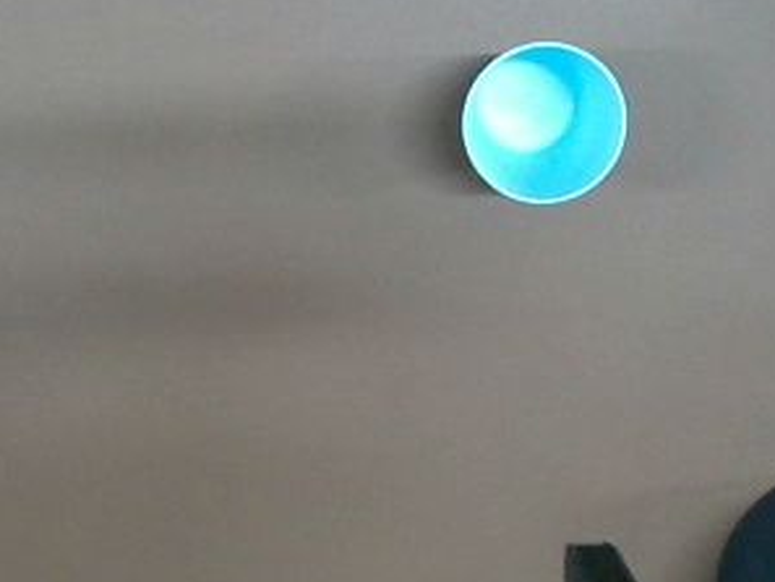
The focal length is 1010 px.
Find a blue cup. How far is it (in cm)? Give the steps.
Location: (544, 108)
Opposite edges: (544, 43), (544, 202)
Size in pixels = 202 - 43 = 159 px
Physical size ≈ 8.1 cm
Distance = focal length * physical size / size in pixels = 1010 * 8.1 / 159 = 51.5 cm
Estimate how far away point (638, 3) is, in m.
0.54
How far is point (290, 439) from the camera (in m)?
0.60
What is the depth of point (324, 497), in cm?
60.9
